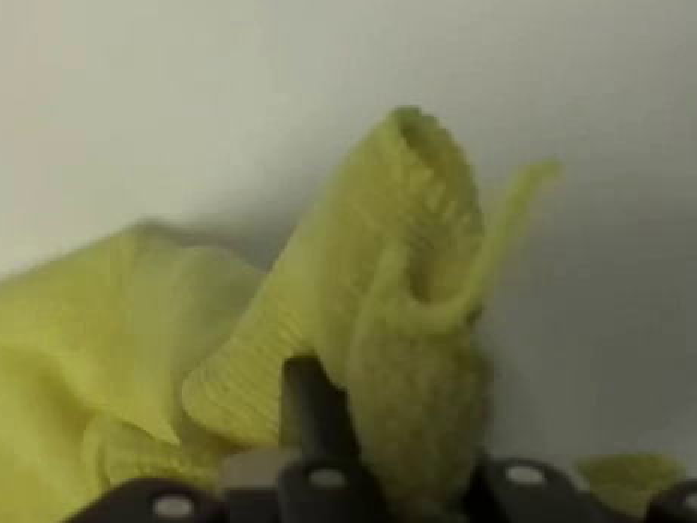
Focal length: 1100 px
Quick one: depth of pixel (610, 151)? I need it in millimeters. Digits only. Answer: 303
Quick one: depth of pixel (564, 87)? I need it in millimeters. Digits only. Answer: 301
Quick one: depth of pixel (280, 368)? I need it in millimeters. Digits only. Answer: 178
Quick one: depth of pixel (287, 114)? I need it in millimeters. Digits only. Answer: 314
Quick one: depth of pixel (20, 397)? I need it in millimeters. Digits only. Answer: 252
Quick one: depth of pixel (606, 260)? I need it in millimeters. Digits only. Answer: 311
